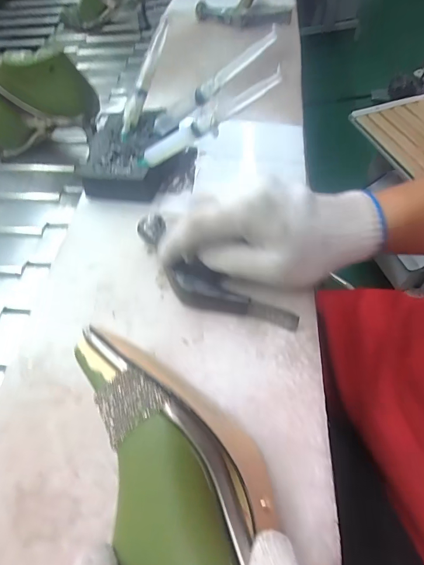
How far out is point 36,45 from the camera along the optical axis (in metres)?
0.847

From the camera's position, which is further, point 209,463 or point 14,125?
point 14,125

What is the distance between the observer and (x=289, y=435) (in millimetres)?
256

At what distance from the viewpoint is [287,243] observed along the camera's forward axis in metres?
0.275

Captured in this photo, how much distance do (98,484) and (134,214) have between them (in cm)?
25.5

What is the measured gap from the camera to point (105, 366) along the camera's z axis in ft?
0.690

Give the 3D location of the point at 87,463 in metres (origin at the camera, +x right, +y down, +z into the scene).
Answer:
(-0.086, 0.125, 0.253)

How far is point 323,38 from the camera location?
2231mm

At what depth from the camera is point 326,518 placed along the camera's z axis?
22.8 cm

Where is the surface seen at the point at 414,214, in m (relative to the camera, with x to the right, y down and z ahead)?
(0.160, -0.054, 0.289)

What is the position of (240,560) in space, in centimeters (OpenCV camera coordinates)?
(1.4, 13.4, 17.7)

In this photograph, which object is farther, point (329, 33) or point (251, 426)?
point (329, 33)

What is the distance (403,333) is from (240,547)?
32.5cm

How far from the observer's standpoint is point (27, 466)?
253mm

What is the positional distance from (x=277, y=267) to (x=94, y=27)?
88.9 centimetres

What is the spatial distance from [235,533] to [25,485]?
0.493 ft

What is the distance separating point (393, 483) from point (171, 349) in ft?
0.700

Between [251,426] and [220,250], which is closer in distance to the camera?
[251,426]

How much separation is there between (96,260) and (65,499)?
197 millimetres

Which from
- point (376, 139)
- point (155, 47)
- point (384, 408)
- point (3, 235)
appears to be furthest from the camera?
point (376, 139)

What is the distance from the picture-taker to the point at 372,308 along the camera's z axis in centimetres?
46.4

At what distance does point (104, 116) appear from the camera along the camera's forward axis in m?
0.618

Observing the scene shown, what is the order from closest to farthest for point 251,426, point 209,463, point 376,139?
1. point 209,463
2. point 251,426
3. point 376,139
